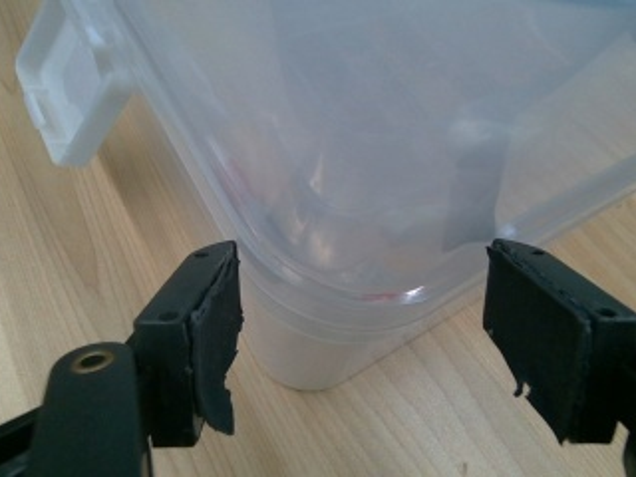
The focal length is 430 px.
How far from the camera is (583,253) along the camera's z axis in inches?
9.92

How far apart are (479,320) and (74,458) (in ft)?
0.671

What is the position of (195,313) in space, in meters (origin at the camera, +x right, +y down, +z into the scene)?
(-0.020, 0.012, 0.071)

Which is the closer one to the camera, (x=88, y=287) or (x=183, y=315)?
(x=183, y=315)

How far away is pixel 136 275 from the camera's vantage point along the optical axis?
8.17 inches

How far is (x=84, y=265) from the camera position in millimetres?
207

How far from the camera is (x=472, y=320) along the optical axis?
0.719 ft

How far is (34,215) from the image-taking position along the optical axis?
217mm

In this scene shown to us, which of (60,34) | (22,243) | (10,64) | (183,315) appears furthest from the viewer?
(10,64)

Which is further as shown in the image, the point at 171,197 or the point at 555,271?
the point at 171,197

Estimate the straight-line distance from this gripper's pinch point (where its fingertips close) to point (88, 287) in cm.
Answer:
14.8

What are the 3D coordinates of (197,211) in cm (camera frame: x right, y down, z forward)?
(-6.3, -1.4, 23.0)

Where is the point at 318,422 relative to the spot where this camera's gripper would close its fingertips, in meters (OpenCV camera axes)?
(-0.011, 0.072, 0.073)

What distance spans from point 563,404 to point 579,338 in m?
0.013

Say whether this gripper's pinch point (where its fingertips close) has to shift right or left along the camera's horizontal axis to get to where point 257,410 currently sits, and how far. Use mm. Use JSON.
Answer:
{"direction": "left", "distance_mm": 37}

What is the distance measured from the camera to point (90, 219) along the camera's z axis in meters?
0.219

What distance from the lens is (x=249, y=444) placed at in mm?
177

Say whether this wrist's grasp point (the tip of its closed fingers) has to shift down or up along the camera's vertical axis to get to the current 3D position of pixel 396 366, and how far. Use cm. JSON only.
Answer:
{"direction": "down", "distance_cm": 5.4}

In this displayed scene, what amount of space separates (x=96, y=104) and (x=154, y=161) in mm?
86

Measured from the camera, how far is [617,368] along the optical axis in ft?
0.223

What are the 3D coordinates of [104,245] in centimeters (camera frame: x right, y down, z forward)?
(-10.5, 0.3, 21.3)

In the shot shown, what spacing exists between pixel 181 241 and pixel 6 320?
81 millimetres

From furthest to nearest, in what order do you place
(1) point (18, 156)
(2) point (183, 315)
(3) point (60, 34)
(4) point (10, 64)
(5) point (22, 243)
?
1. (4) point (10, 64)
2. (1) point (18, 156)
3. (5) point (22, 243)
4. (3) point (60, 34)
5. (2) point (183, 315)

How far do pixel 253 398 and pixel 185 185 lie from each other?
119 millimetres

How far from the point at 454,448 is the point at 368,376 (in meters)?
0.047

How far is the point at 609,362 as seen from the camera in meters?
0.068

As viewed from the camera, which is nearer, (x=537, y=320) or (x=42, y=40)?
(x=537, y=320)
